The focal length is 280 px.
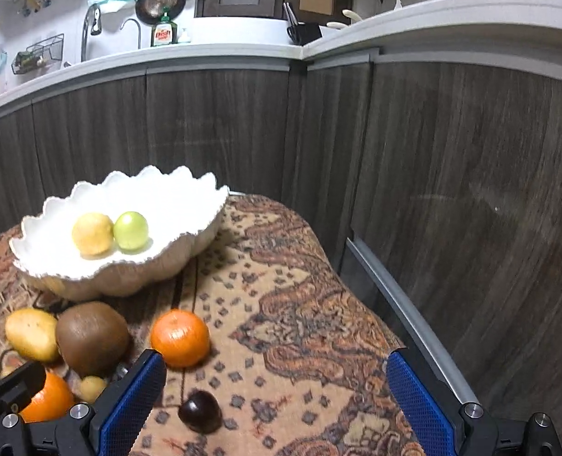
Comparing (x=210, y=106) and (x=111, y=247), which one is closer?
(x=111, y=247)

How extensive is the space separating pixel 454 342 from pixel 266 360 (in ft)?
0.71

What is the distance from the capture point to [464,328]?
0.24m

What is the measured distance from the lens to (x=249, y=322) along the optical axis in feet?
0.77

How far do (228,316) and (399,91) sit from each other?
361 millimetres

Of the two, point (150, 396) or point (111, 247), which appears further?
point (111, 247)

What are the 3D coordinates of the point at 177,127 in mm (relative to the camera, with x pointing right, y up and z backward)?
(-285, 290, -726)

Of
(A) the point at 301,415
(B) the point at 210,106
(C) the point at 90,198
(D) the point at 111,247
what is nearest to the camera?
(A) the point at 301,415

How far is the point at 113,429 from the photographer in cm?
5.3

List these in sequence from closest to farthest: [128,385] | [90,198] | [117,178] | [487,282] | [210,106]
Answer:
[128,385]
[487,282]
[90,198]
[117,178]
[210,106]

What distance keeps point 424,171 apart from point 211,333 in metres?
0.30

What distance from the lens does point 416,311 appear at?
330 mm

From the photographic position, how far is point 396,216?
0.38m

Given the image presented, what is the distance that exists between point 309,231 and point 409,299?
170mm

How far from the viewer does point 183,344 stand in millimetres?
177

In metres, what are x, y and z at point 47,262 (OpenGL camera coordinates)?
(-0.287, -0.029, -0.259)

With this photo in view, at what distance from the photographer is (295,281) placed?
291mm

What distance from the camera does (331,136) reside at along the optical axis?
0.58 m

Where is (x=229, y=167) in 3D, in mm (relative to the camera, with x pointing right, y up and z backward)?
(-149, 181, -813)

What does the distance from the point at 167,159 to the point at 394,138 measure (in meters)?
0.63

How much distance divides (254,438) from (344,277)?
0.44 meters

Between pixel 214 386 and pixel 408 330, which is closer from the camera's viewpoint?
pixel 214 386

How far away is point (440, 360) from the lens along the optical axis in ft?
0.88
